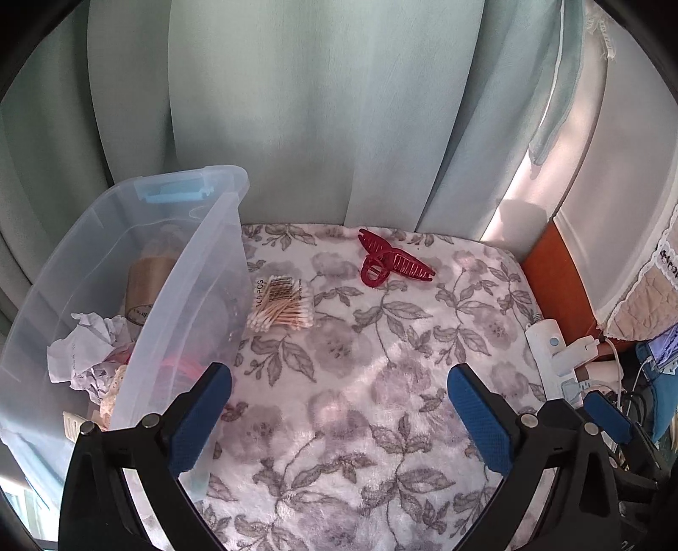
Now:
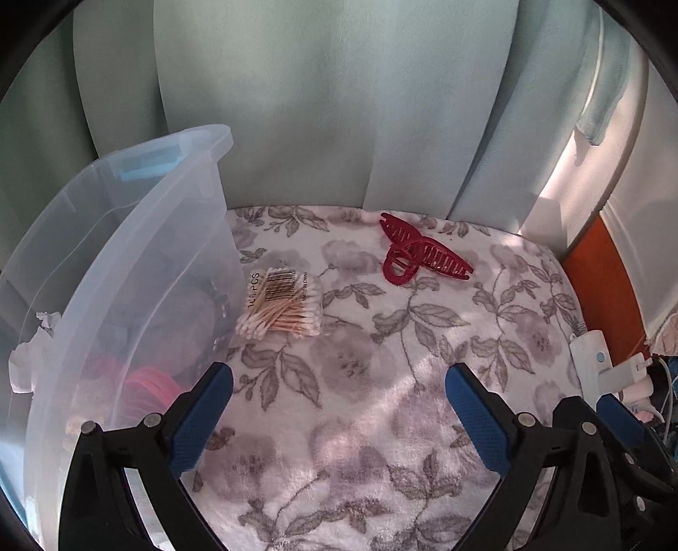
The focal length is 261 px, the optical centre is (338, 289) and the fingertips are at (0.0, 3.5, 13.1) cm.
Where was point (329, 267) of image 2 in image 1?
[317, 274]
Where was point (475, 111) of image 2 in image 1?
[434, 144]
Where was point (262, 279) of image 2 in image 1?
[266, 285]
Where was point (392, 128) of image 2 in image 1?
[367, 160]
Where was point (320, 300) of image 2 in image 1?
[312, 300]
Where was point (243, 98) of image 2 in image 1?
[245, 135]
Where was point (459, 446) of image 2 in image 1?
[426, 410]
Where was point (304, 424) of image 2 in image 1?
[303, 395]
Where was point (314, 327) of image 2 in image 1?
[308, 320]
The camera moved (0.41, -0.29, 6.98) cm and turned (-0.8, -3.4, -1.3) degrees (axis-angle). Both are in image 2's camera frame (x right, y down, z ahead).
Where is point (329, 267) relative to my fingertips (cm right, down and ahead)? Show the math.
In image 1: (317, 274)
Lens distortion: small
Without the rotation = (317, 274) rotated by (0.8, 3.4, 1.3) degrees = (333, 270)
Parallax in x = 333 - 329 = 4 px, too small to triangulate
Estimated depth ≈ 29.1 cm
Right of the camera = (x - centre x) × depth / focal length = (329 - 338) × 29.1 / 261 = -1.0 cm
Down from the camera = (y - centre y) × depth / focal length = (267 - 289) × 29.1 / 261 = -2.5 cm
Offset = (right, down, depth) - fingertips = (-1.0, -2.5, 29.1) - (0.0, 3.5, 13.1) = (-1.0, -6.0, 16.0) cm
Would the fingertips close on that exact spot? no
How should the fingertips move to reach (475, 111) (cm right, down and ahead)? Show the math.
In image 1: (434, 144)
Lens distortion: too large to triangulate
Estimated depth ≈ 16.8 cm
Right of the camera ≈ 12.2 cm
Down from the camera ≈ -15.9 cm
Offset = (right, down, depth) - fingertips = (12.2, -15.9, 16.8) - (0.0, 3.5, 13.1) = (12.2, -19.4, 3.7) cm
Would the fingertips close on that exact spot? no
